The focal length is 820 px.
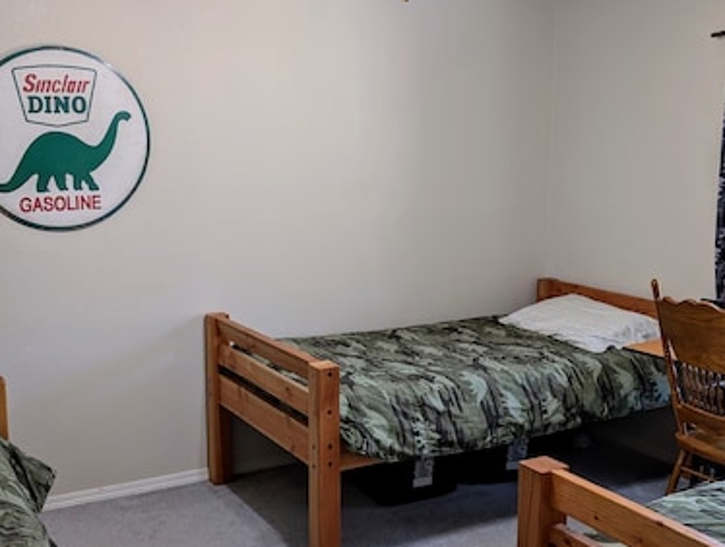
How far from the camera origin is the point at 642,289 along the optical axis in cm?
418

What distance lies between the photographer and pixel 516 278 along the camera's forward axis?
4.66 meters

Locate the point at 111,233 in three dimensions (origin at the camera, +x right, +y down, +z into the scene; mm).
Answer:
(-1081, -171, 3461)

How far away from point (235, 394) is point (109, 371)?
560 millimetres

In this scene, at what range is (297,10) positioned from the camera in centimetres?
379

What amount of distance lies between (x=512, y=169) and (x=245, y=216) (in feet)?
5.26

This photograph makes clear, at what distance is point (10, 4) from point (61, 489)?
2021 mm

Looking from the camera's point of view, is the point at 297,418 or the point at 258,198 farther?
the point at 258,198

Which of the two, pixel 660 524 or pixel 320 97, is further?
pixel 320 97

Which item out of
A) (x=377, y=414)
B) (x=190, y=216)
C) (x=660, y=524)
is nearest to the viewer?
(x=660, y=524)

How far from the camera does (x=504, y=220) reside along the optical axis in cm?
456

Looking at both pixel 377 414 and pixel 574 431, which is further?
pixel 574 431

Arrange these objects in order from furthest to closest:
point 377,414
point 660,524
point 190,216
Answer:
point 190,216 → point 377,414 → point 660,524

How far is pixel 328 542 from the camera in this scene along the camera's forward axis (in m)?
2.90

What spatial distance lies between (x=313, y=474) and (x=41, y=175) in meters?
1.65

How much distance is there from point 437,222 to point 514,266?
603 millimetres

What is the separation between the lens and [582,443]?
4.04 m

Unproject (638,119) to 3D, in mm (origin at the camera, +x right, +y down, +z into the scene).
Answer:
(1363, -763, 4104)

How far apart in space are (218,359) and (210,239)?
21.6 inches

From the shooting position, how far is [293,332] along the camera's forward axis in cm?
397

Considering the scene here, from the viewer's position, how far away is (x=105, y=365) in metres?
3.51

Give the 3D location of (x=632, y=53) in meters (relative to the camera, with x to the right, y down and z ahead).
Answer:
(1.33, -1.09, 4.10)

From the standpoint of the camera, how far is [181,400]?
370cm
